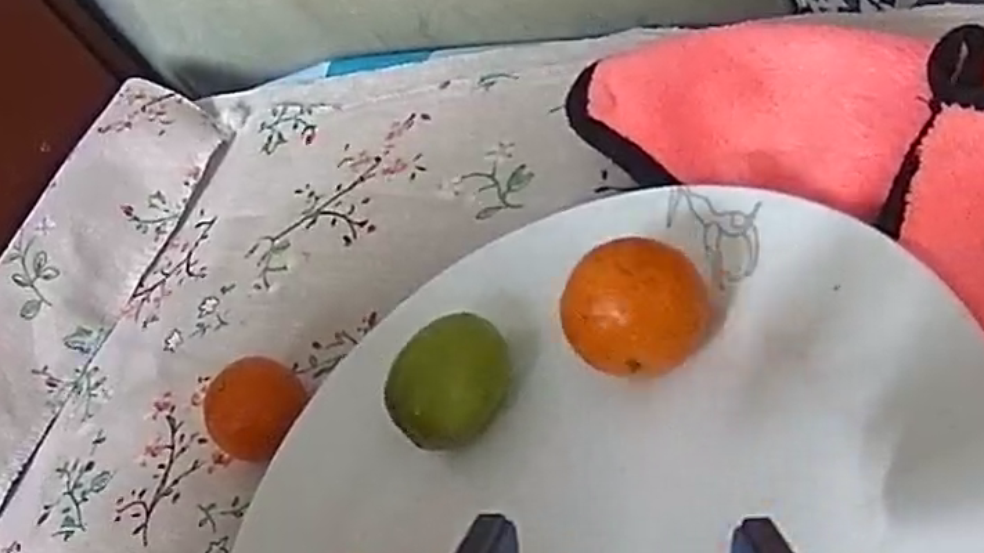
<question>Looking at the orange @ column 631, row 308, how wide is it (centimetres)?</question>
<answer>approximately 3.5 centimetres</answer>
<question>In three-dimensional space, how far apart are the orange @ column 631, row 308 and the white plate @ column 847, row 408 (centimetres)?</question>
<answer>approximately 5.4 centimetres</answer>
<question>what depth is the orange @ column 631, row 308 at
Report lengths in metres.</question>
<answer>approximately 0.232 metres</answer>
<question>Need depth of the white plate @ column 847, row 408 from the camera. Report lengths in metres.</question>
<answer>approximately 0.210 metres</answer>
